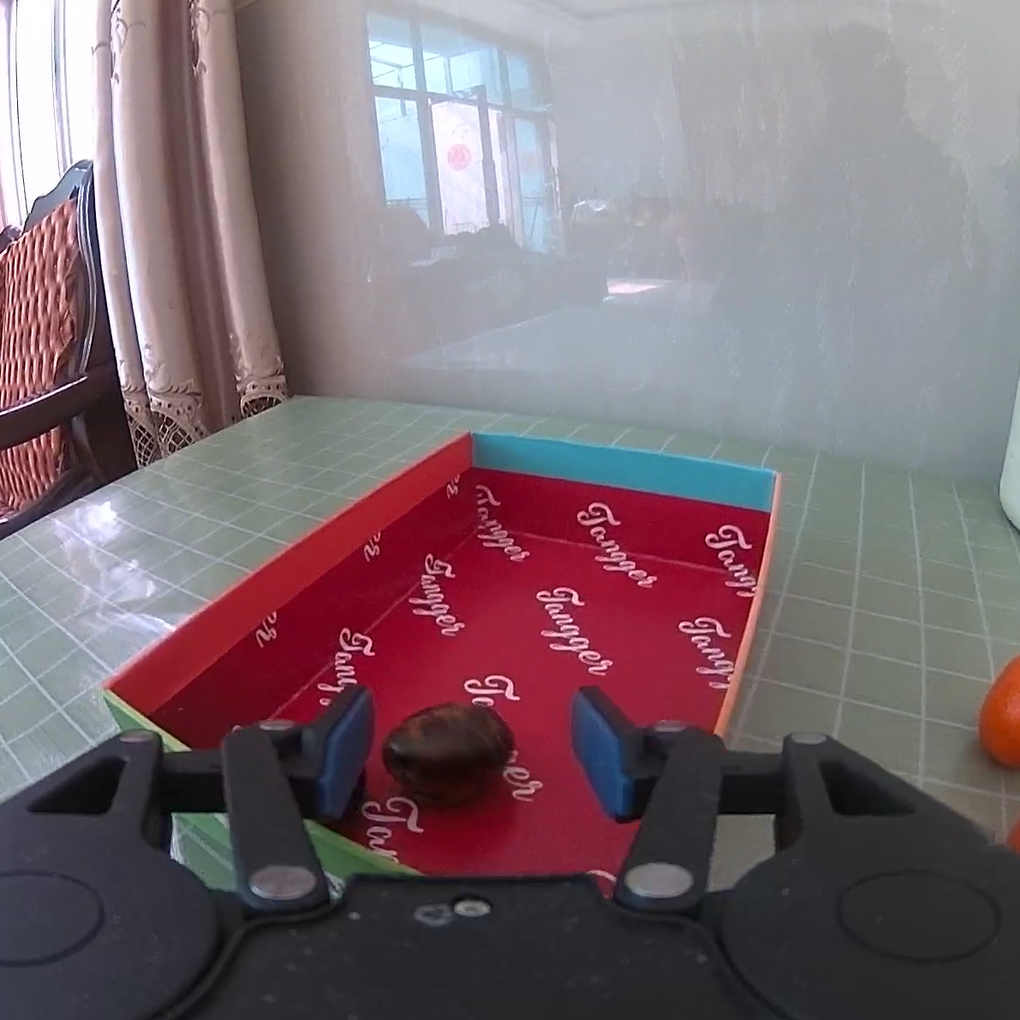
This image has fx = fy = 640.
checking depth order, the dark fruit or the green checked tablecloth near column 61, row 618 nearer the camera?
the dark fruit
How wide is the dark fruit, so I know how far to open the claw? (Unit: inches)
~1.5in
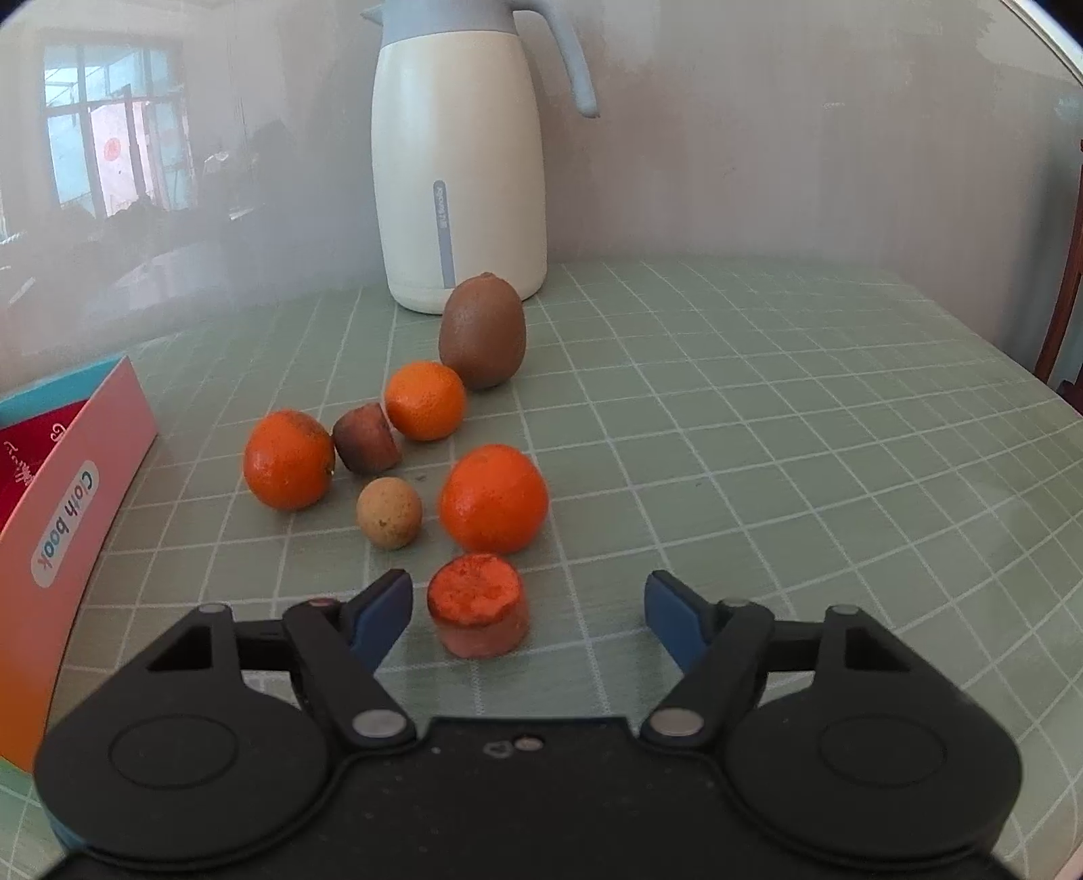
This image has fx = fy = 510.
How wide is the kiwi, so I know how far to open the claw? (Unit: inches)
~1.8in
